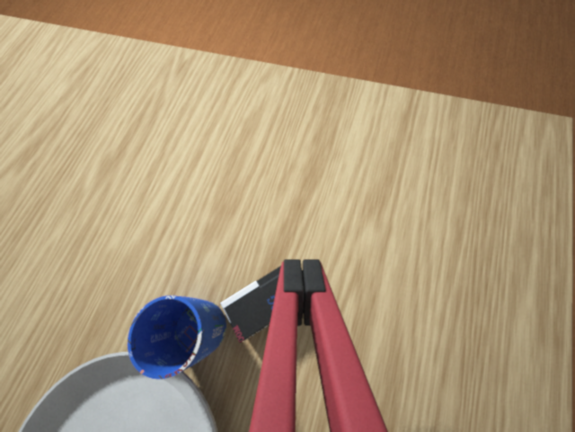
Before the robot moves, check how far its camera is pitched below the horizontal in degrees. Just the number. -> 71
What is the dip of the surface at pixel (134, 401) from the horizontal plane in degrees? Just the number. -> 0
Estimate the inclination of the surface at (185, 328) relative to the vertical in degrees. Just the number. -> 90
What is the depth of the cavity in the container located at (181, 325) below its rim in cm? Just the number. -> 5.5
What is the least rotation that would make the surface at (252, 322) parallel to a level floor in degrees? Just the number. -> 0
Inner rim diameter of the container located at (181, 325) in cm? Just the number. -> 4.4
